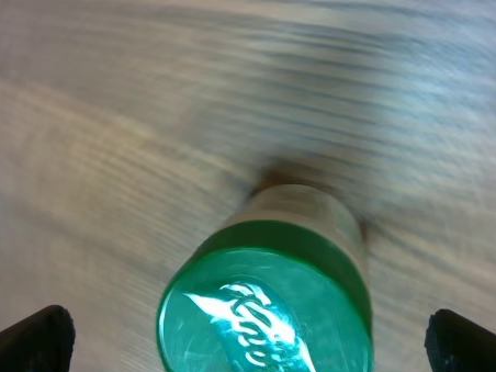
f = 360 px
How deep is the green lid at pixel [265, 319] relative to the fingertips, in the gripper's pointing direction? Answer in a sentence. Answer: Only counting the approach direction, the green lid at pixel [265, 319] is forward of the fingertip plane by 0.6 cm.
